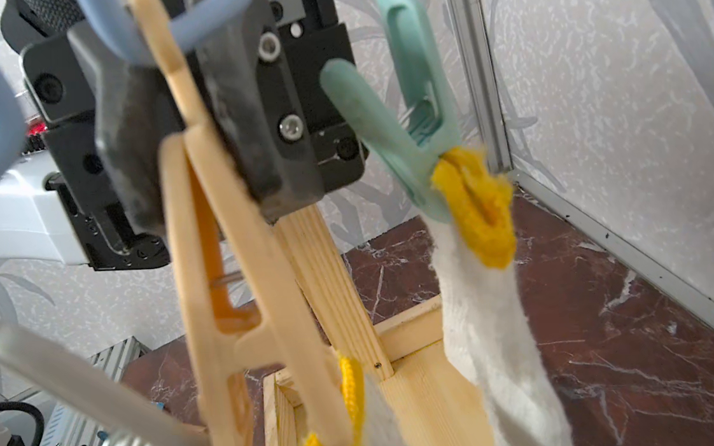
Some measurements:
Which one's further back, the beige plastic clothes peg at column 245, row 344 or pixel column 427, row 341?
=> pixel column 427, row 341
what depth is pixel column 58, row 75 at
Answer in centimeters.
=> about 12.1 centimeters
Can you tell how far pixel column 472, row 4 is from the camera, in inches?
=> about 24.7 inches
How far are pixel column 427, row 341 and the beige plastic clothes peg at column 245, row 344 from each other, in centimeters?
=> about 44.2 centimeters
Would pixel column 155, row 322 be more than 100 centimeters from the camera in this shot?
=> no
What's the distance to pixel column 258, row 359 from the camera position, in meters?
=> about 0.069 meters
